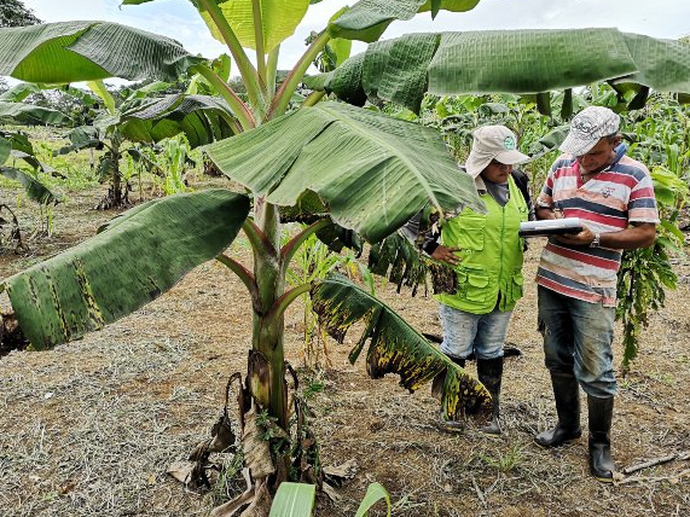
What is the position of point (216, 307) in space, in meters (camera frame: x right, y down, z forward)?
(-1.22, 0.46, 4.93)

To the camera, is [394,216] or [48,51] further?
[48,51]

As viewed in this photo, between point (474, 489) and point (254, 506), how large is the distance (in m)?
1.11

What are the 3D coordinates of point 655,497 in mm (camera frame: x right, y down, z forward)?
(1464, 1125, 2463)

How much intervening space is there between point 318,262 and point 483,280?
121cm

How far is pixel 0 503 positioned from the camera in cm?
233

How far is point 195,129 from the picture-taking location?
265 centimetres

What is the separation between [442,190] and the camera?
1.21 metres

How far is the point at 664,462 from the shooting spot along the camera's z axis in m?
2.69

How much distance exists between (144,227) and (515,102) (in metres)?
6.46

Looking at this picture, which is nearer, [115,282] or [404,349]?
[115,282]

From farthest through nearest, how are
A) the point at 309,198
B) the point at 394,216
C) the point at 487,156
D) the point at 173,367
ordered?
the point at 173,367
the point at 487,156
the point at 309,198
the point at 394,216

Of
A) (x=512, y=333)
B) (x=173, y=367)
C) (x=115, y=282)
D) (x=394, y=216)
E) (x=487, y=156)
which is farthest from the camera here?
(x=512, y=333)

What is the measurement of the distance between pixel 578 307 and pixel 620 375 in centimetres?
144

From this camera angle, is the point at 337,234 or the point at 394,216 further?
the point at 337,234

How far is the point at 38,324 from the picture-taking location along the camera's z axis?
4.32 feet

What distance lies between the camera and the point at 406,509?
2372mm

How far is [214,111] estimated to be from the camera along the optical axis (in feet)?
7.97

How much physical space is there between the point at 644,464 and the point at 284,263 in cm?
212

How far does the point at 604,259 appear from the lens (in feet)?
8.25

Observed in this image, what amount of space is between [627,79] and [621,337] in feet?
11.0

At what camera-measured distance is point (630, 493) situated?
98.0 inches

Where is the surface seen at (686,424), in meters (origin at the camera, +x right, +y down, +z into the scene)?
(2.02, 0.98, 3.09)
